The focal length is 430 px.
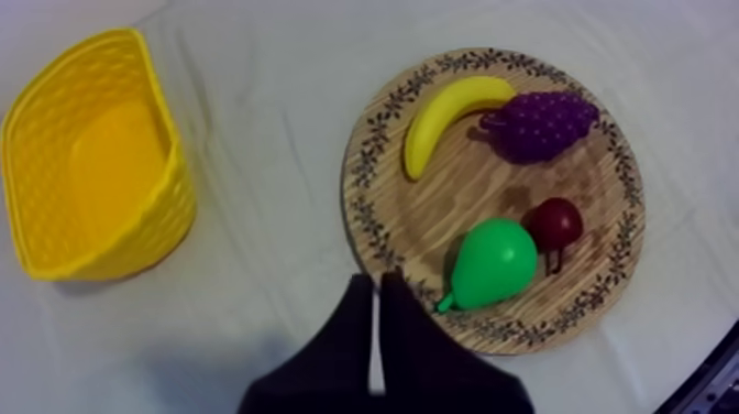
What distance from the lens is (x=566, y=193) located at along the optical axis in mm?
420

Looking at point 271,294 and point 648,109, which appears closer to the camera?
point 271,294

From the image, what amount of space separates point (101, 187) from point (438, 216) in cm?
37.4

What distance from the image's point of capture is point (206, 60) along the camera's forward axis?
0.490 m

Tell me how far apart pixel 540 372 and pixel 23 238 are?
50.2cm

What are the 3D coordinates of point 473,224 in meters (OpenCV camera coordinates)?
(0.103, 0.014, 0.414)

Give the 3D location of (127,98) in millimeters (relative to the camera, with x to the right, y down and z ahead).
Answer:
(-284, -131, 428)

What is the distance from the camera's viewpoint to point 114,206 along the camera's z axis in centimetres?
40.9

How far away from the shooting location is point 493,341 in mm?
368

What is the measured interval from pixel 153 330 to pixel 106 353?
6.8 cm

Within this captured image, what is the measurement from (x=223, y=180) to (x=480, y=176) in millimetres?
270

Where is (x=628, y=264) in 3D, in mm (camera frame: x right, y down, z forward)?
(270, 57, 380)

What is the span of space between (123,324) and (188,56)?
0.340m

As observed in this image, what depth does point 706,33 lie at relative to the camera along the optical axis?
500 mm

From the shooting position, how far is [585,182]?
423 mm

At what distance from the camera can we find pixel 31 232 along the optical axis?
313 millimetres

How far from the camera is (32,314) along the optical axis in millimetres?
377

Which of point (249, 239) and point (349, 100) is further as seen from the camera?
point (349, 100)

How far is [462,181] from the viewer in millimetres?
429

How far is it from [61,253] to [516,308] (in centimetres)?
45.2

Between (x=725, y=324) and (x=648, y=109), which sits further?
(x=648, y=109)
